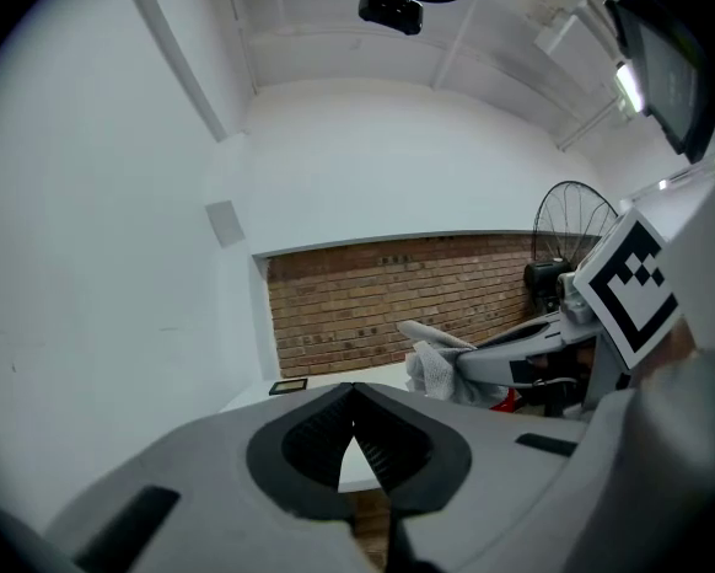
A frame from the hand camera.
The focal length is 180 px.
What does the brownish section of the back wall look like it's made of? It looks like it's made of bricks.
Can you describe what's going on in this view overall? This is a wide, distorted view from a gripper in a white-walled room with a brick section at the back. A light-coloured cloth hangs near the middle by another piece of robotic equipment, with a black fan and a black-and-white marker on the right. The gripper's dark fingers are in the foreground.
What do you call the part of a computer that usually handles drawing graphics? The GPU, or graphics processor
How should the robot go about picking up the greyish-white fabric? Pinch a loose fold gently and lift it slowly so it doesn't snag on the equipment beside it.
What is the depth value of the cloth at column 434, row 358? 15.8cm
